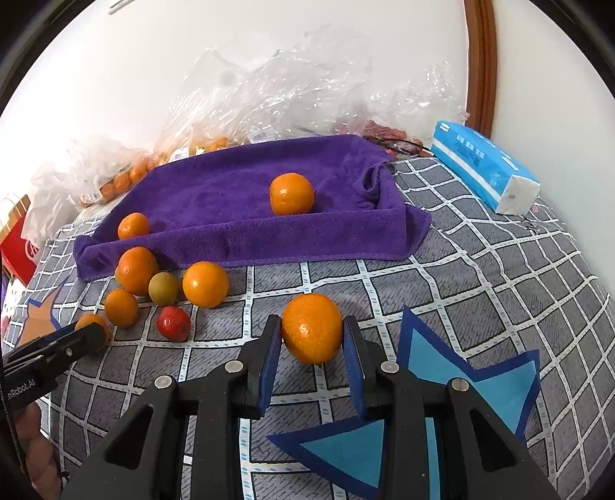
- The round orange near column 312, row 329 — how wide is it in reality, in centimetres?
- Approximately 2.8 centimetres.
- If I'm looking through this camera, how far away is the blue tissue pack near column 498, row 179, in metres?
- Approximately 0.186 metres.
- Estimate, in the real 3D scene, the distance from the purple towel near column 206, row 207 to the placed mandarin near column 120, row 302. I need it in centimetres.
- Approximately 15.0 centimetres.
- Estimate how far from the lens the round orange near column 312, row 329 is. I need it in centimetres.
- Approximately 10.2 centimetres.
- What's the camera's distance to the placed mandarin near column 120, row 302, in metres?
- Approximately 0.135 metres.
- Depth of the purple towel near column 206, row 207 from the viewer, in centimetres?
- Approximately 25.0 centimetres.
